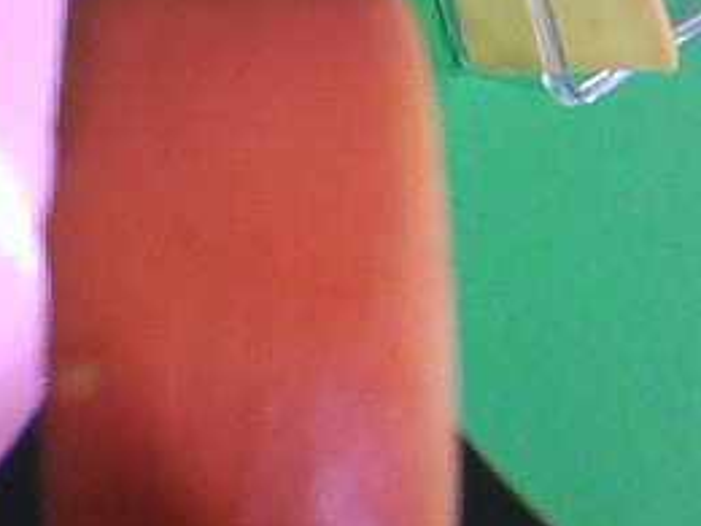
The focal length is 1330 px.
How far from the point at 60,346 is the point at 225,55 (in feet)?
0.052

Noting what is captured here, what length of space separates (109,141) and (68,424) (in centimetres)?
1.3

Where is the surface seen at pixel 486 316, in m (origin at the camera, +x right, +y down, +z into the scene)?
(0.046, 0.018, 0.464)

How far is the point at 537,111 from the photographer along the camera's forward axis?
1.529ft

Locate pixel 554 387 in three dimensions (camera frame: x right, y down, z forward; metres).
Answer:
(0.071, 0.043, 0.491)

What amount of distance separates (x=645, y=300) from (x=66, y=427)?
47.1 centimetres

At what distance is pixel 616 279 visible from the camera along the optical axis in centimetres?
50.4

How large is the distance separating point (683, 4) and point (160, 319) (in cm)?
42.1

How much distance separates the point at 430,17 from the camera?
1.403ft

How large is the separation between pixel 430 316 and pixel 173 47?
1.8 cm

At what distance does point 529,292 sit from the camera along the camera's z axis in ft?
1.561

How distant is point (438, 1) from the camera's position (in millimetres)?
428

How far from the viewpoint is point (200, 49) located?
0.207 feet

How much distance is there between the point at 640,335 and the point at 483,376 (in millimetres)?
81

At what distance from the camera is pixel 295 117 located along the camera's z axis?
0.204 ft

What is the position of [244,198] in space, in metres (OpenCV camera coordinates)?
(-0.005, -0.003, 0.061)

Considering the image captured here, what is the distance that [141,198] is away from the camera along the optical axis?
61 mm

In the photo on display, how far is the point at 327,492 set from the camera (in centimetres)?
6.1
